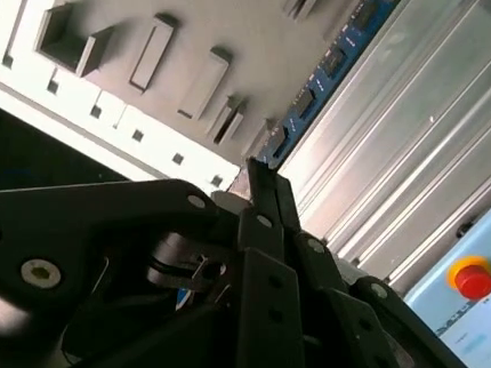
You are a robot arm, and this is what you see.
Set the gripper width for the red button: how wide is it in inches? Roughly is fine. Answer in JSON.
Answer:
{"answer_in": 1}
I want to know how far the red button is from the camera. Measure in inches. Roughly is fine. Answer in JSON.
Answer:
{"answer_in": 15}
